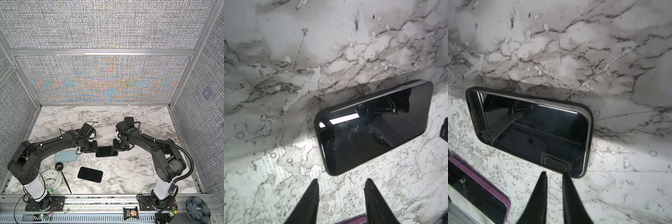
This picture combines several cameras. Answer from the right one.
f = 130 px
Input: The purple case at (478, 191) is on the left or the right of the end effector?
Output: Left for the purple case at (478, 191).
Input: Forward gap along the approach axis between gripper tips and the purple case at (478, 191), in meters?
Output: Around 0.070 m forward.
